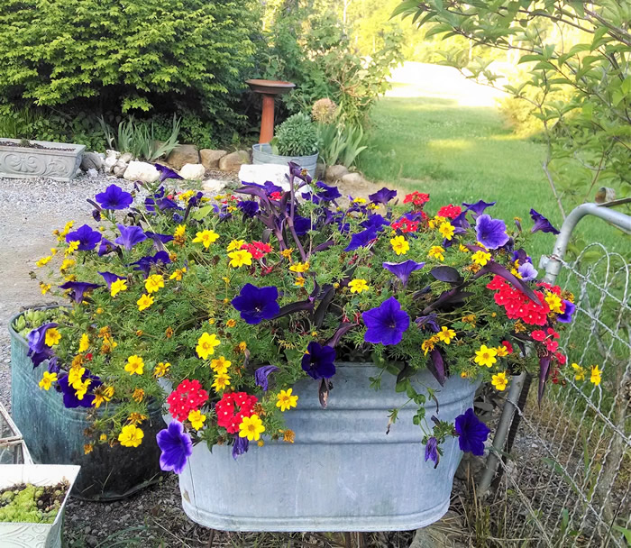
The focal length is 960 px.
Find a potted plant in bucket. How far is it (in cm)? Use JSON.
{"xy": [304, 344], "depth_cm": 180.7}
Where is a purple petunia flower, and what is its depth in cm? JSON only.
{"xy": [174, 447], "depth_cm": 180.1}
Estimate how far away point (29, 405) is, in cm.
228.4
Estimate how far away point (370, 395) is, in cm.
186.0
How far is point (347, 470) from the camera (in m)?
1.88
